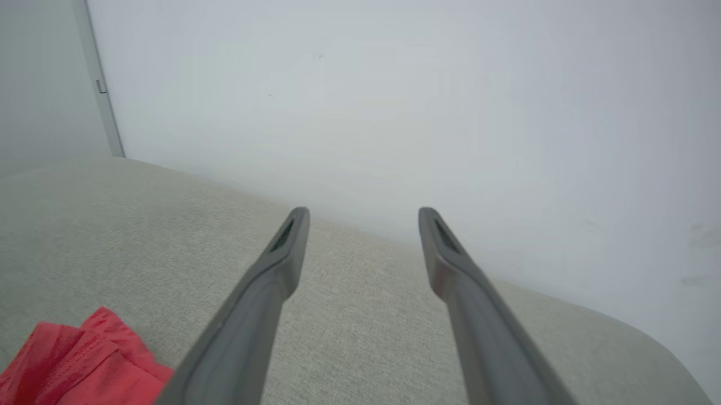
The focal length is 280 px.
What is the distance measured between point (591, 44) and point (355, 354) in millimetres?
520

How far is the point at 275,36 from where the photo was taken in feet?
1.766

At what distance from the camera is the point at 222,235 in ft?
1.258

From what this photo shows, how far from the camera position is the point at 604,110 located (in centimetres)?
40.8

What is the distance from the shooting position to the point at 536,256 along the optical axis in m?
0.527

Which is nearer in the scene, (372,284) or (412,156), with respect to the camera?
(372,284)

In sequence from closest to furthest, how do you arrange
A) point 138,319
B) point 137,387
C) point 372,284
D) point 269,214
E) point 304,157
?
point 137,387, point 138,319, point 372,284, point 269,214, point 304,157

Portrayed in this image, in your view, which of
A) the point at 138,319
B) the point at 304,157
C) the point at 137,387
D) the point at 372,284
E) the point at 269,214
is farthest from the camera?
the point at 304,157

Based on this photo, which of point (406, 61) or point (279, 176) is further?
point (279, 176)

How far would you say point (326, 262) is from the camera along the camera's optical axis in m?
0.369

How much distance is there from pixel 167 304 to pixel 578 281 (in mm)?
663

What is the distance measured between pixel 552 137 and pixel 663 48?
6.94 inches

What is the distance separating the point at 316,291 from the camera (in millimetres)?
319

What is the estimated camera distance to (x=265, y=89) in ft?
1.934

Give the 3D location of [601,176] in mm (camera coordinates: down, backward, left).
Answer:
(-35, -441, -399)

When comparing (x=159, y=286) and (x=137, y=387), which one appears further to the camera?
(x=159, y=286)

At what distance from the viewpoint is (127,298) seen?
0.271m

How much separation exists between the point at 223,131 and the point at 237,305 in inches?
27.78

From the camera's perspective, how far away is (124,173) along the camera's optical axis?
1.663 feet

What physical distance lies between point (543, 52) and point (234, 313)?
1.720 feet

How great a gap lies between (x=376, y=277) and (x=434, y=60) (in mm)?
365

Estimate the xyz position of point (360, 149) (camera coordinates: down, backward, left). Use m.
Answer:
(-0.101, -0.566, -0.003)

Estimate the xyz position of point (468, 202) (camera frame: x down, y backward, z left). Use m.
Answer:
(0.009, -0.532, -0.211)
